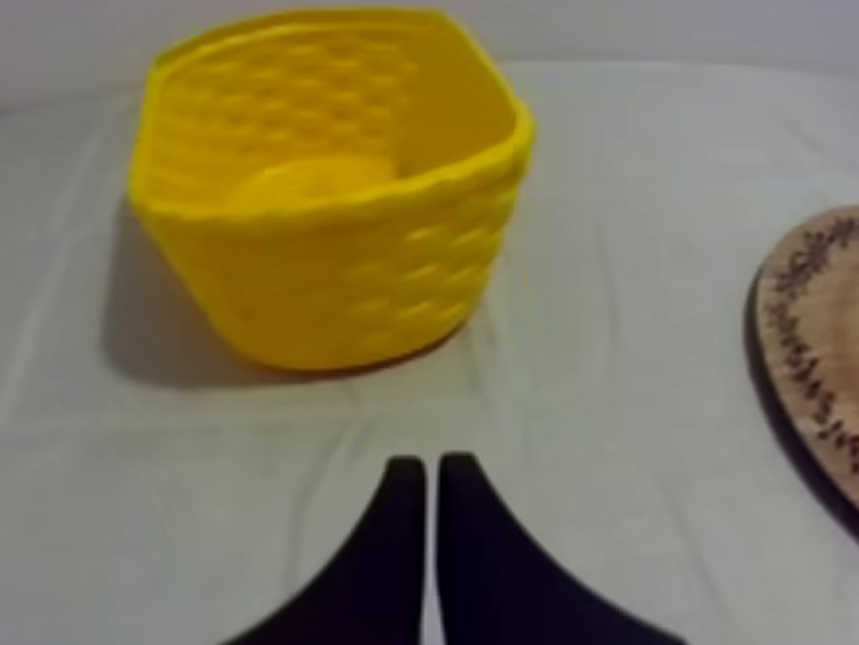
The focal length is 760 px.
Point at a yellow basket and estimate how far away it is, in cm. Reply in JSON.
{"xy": [336, 129], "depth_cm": 50.7}
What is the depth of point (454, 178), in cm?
30.9
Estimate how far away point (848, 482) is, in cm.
31.0
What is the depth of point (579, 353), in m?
0.396
